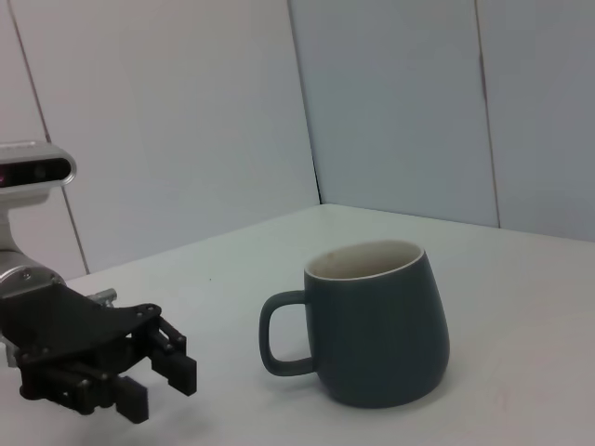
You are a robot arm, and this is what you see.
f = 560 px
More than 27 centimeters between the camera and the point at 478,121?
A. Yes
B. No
A.
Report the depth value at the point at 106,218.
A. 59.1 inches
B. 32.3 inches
B.
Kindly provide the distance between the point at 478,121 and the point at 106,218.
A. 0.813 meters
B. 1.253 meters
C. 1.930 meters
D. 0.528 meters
D.
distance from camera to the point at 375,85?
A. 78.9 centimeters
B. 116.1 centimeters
A.
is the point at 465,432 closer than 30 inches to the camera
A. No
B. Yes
B.
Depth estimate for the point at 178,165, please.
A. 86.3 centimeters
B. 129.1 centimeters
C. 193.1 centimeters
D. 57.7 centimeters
A.
